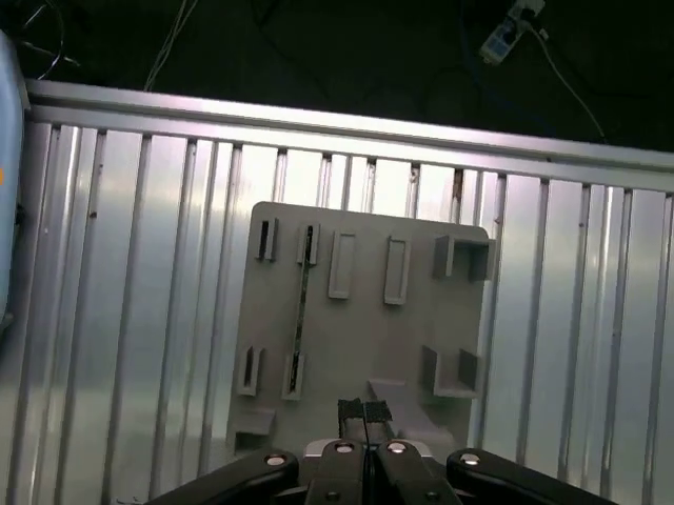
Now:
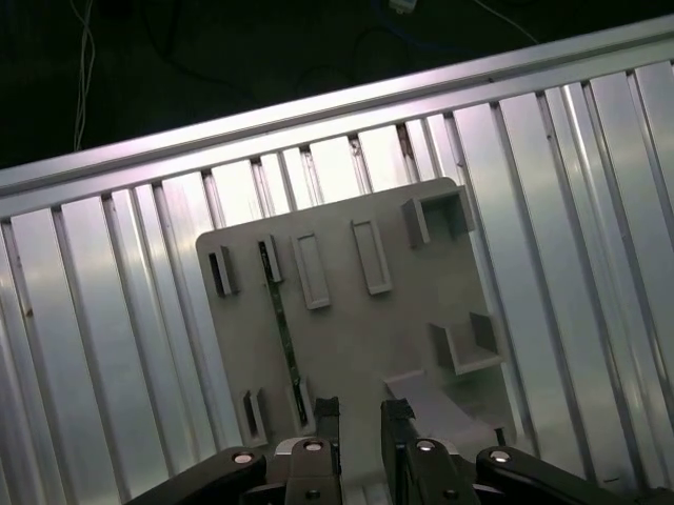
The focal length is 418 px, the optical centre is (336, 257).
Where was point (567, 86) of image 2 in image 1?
[611, 188]
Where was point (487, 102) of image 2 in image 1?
[539, 177]
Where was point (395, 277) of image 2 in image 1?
[410, 295]
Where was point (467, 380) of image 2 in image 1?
[439, 404]
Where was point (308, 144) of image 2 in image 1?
[376, 158]
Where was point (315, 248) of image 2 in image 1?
[352, 247]
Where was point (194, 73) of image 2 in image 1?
[279, 50]
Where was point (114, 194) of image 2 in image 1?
[199, 141]
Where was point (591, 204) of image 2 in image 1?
[596, 294]
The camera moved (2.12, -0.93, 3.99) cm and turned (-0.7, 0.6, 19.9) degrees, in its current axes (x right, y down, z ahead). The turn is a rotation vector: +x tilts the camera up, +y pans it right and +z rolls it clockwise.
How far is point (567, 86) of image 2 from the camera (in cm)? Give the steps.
Same point in image 1: (611, 188)
Lens distortion: small
Without the rotation = (611, 188) rotated by (0.7, -0.6, -19.9) degrees = (565, 95)
Disparity in y = 95 − 86 = 9 px, too small to triangulate
Depth by eye ≈ 33.9 cm
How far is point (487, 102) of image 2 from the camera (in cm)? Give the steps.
Same point in image 1: (539, 177)
Lens distortion: small
Without the rotation = (539, 177) rotated by (0.7, -0.6, -19.9) degrees = (494, 109)
Disparity in x = 494 − 487 = 7 px, too small to triangulate
Depth by eye ≈ 33.8 cm
